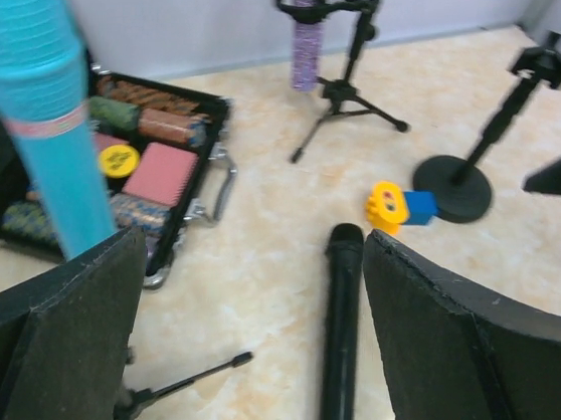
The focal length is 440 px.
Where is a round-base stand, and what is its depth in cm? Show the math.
Location: (463, 201)
Edges: (429, 159), (479, 217)
Apparent size = √((479 − 429)² + (217 − 159)²) = 77 px
Actual size ≈ 10.4 cm
Depth = focal length × actual size ÷ apparent size = 440 × 10.4 ÷ 77 = 59.4 cm
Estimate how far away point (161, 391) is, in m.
0.415
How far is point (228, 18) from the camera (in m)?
0.688
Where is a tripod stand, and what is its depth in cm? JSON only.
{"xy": [339, 90], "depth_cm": 60.9}
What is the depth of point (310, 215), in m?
0.563
